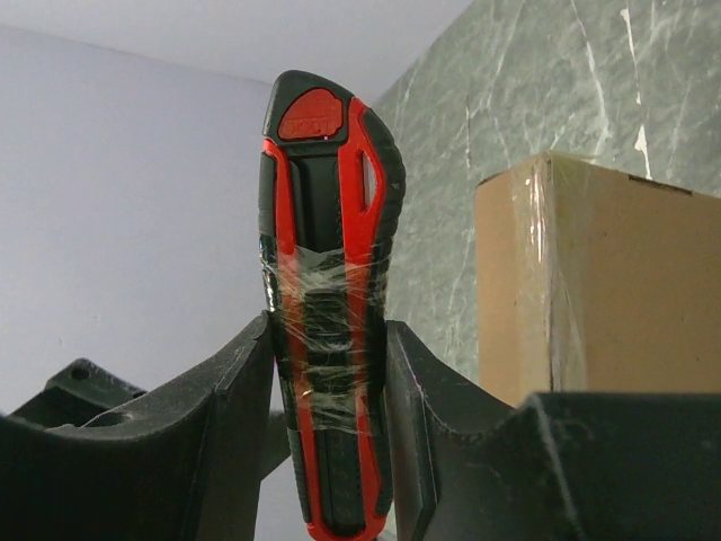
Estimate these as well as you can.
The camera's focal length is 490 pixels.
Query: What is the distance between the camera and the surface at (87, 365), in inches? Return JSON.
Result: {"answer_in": 9}
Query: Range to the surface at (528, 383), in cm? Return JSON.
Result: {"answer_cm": 24}
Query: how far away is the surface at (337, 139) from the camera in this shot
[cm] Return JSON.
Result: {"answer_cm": 13}
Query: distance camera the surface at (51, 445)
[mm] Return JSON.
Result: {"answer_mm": 41}
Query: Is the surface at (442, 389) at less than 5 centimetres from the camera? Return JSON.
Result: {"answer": false}
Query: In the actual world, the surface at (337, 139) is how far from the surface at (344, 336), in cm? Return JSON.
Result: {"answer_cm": 5}
